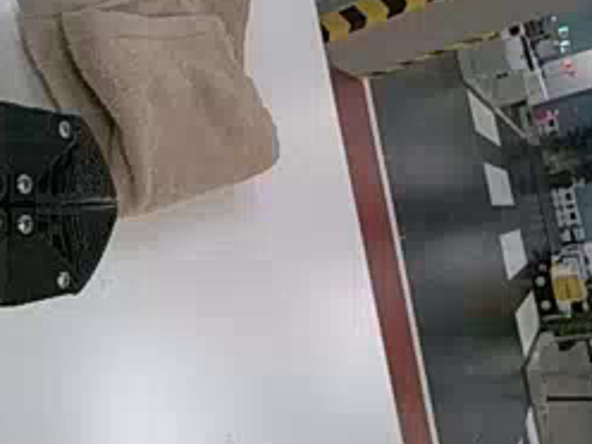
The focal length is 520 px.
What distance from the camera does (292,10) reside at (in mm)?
614

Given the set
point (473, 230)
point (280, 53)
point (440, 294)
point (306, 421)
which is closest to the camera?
point (306, 421)

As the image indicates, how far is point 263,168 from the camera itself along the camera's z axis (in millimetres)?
420

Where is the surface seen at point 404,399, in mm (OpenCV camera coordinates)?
(591, 968, 2872)

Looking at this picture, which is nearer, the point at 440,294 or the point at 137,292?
the point at 137,292

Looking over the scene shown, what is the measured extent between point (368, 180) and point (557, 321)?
6320 mm

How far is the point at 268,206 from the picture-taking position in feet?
1.610

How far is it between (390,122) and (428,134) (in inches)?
38.58

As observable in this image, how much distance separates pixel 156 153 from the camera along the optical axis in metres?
0.319

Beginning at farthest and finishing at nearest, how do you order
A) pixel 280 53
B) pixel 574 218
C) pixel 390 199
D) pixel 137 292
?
pixel 574 218
pixel 390 199
pixel 280 53
pixel 137 292

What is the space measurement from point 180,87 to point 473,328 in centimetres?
446.7

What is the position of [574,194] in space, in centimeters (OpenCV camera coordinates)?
(668.6, -66.8, 1247.9)

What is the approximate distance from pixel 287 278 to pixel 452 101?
18.430 ft

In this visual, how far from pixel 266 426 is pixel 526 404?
19.647 feet

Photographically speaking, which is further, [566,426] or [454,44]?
[566,426]

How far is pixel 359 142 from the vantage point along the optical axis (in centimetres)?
305.3

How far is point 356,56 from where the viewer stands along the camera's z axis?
109.76 inches

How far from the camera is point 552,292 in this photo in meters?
8.217

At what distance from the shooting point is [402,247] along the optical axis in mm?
3313

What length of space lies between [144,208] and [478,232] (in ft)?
17.763

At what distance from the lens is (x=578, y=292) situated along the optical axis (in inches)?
318.50

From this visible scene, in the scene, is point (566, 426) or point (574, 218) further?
point (574, 218)

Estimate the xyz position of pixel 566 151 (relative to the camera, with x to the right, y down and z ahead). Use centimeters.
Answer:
(628.0, -164.1, 1198.8)
